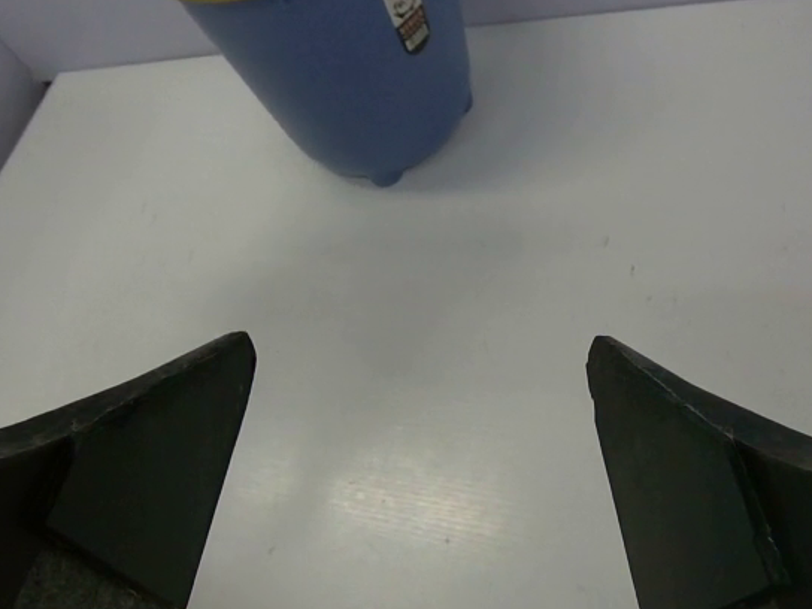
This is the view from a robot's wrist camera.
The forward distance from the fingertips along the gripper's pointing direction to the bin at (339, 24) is thirty-two centimetres.
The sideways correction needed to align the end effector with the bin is seven centimetres left.
